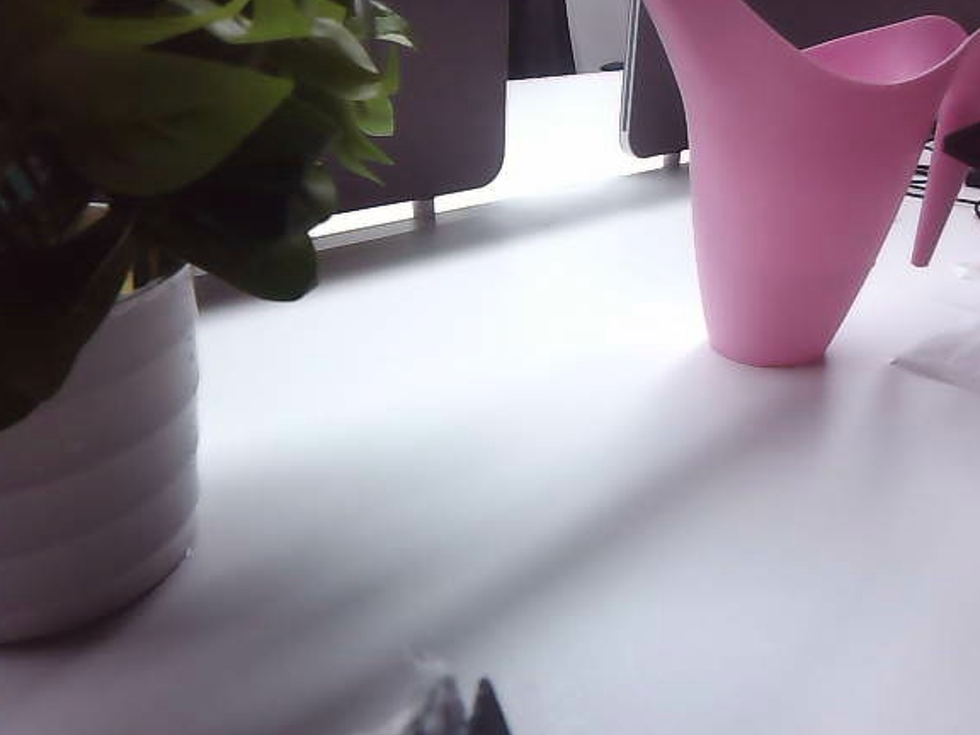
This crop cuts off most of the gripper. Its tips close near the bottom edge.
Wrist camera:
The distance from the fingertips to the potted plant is 169 mm.
